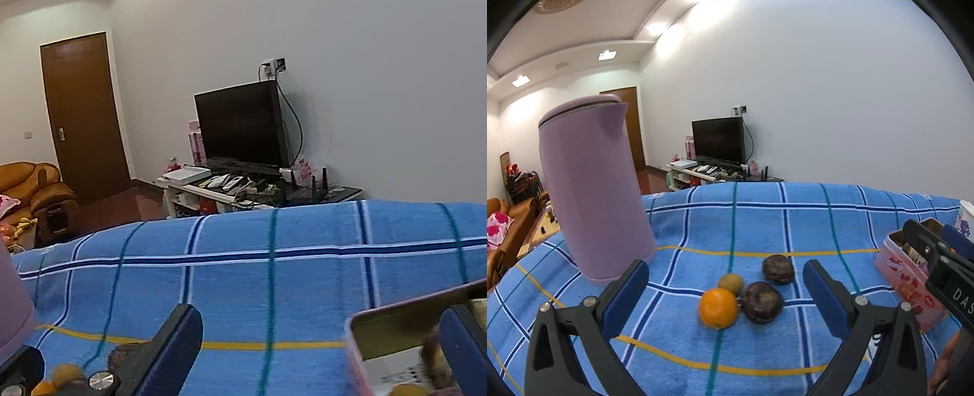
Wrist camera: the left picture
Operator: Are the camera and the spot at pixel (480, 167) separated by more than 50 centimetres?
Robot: Yes.
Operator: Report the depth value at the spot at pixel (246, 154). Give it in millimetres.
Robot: Roughly 1982 millimetres.
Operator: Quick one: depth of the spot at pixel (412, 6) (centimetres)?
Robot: Roughly 108 centimetres.
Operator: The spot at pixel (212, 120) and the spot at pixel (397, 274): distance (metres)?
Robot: Roughly 2.01 metres.
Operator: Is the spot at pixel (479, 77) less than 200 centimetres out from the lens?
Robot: Yes.
